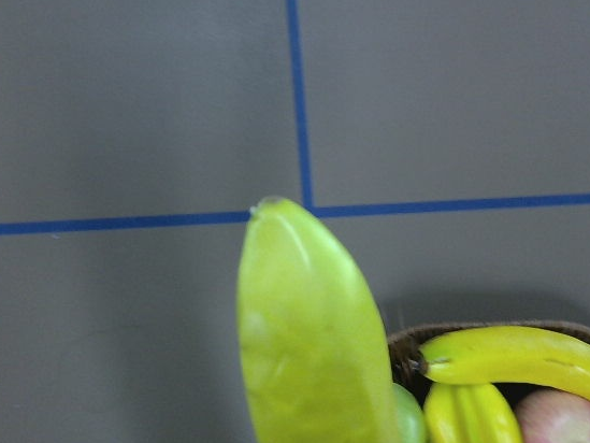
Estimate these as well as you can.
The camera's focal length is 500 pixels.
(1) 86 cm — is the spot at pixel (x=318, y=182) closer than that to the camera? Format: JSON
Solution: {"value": true}
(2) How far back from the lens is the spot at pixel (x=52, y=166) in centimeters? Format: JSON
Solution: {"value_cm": 43.9}
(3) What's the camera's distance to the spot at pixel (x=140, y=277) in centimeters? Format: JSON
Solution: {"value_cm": 43.9}
